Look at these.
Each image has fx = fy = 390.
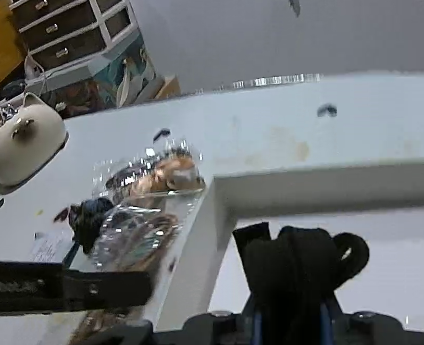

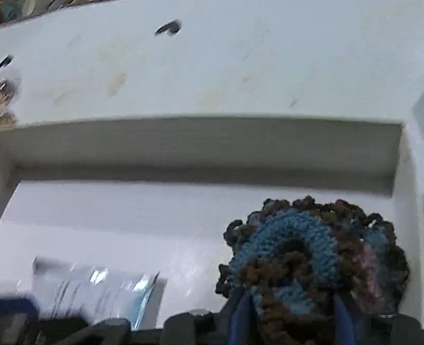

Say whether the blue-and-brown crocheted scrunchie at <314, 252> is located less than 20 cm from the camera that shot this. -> Yes.
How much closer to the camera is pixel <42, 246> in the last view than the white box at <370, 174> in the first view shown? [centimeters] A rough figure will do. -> 8
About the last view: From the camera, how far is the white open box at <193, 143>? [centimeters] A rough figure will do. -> 25
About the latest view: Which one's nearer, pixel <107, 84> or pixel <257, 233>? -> pixel <257, 233>
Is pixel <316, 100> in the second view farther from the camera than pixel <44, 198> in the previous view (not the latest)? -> No.
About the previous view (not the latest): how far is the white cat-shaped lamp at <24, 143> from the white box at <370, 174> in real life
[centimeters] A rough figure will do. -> 61
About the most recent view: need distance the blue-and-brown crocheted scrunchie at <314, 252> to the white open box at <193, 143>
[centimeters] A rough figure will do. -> 14
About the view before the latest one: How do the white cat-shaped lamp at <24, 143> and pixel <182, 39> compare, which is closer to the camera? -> white cat-shaped lamp at <24, 143>
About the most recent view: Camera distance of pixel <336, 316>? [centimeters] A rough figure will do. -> 11
